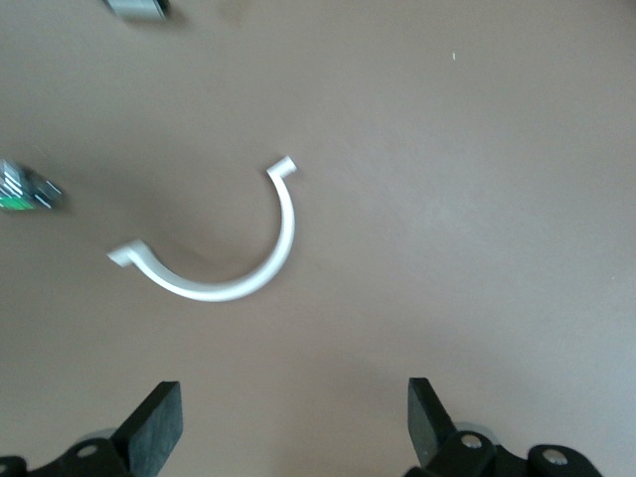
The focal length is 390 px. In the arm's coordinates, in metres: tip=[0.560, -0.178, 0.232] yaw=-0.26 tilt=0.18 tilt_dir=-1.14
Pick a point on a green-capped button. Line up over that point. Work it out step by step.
Green-capped button: pixel (25, 192)
Spot straight below the gripper: (283, 253)
Gap right in the image ≈ -0.230 m
Gap up in the image ≈ 0.068 m
Image right, in the arm's axes = (cos(yaw), sin(yaw)) = (cos(-0.26), sin(-0.26)) = (0.966, -0.257)
Image up, in the arm's axes = (-sin(yaw), cos(yaw)) = (0.257, 0.966)
Move = gap right × image right + gap up × image up = -0.230 × (0.966, -0.257) + 0.068 × (0.257, 0.966) = (-0.205, 0.125) m
Target = tip + move = (0.560, -0.178) + (-0.205, 0.125) = (0.355, -0.053) m
Distance to move = √((-0.205)² + 0.125²) = 0.240 m
Lined up before the move (within 0.02 m)? 0.240 ≥ 0.02, so no
